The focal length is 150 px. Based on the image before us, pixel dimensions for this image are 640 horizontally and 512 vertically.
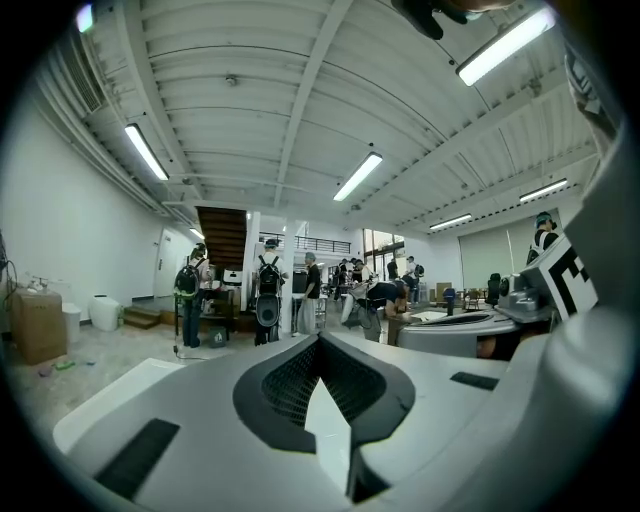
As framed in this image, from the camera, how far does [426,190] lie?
2.544 meters

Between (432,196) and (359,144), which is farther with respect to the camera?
(432,196)

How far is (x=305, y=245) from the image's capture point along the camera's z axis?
5.094 meters

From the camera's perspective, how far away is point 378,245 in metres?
5.380

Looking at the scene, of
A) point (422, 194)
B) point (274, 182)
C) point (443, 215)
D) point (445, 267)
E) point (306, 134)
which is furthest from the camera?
point (445, 267)

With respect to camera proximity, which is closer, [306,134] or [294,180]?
[306,134]

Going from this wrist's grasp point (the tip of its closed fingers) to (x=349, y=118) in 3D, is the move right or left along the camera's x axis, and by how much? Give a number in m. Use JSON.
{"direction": "right", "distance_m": 0.317}

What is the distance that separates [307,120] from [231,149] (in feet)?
3.841

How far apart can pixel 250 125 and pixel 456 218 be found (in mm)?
4506

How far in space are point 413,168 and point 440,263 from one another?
4308 millimetres

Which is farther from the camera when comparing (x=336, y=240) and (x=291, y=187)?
(x=336, y=240)

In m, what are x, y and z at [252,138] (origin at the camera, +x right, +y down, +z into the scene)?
(-0.894, -1.561, 1.579)

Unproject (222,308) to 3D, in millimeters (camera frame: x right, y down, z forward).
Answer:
(-1910, 999, 2555)

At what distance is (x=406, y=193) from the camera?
275.1 centimetres

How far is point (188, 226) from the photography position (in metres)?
3.716

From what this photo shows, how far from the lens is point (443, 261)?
4576 mm

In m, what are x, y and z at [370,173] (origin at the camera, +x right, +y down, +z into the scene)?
(0.835, -1.410, 2.280)

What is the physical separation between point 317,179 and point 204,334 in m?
3.440

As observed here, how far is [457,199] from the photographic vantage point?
263.4 cm

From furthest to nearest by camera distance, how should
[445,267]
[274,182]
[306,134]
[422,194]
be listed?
1. [445,267]
2. [422,194]
3. [274,182]
4. [306,134]

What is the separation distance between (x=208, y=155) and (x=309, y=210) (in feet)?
7.712

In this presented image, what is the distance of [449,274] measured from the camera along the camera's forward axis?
172.32 inches

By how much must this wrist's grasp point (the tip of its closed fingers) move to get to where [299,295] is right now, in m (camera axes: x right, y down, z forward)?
(-0.451, 0.745, 2.963)

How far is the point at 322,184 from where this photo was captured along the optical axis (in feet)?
8.745

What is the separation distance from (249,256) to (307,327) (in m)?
1.943

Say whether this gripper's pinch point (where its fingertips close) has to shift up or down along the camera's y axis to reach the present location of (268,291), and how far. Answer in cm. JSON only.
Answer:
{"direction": "down", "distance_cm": 44.1}

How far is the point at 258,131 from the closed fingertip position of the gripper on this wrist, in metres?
2.271
